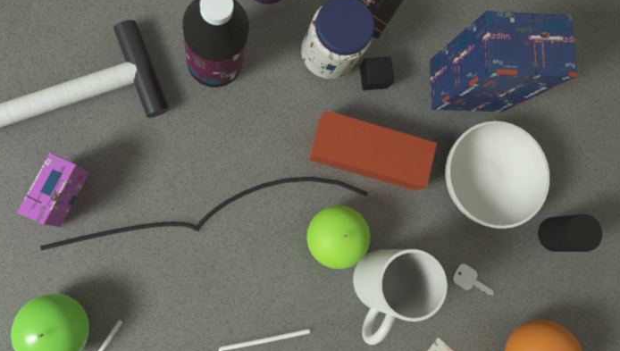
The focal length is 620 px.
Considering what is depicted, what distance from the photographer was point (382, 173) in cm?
71.1

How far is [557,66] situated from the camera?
62.4 cm

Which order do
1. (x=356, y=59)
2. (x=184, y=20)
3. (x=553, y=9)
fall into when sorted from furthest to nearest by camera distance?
(x=553, y=9) > (x=356, y=59) > (x=184, y=20)

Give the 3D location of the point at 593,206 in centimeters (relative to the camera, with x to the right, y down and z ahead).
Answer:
(35.7, 3.9, 79.1)

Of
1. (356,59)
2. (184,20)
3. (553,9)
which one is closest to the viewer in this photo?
(184,20)

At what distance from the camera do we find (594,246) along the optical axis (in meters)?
0.71

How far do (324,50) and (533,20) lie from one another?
214mm

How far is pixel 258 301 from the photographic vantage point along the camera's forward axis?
710mm

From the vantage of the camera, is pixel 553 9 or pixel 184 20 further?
pixel 553 9

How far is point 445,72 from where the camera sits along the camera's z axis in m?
0.73

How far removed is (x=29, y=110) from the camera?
2.204 ft

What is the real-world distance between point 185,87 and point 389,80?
24.1 cm

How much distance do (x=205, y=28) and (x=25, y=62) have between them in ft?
0.82

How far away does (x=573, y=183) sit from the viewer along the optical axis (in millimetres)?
790

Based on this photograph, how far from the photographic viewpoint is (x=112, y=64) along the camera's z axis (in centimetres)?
71.5

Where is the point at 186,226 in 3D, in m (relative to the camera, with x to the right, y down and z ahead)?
(-0.140, 0.058, 0.702)

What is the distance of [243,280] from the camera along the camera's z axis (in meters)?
0.71

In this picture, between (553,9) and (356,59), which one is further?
(553,9)

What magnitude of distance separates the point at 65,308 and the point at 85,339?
4.1cm

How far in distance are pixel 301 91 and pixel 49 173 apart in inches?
11.75

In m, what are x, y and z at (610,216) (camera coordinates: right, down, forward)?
(0.379, 0.052, 0.793)

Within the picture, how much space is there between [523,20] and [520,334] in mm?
345
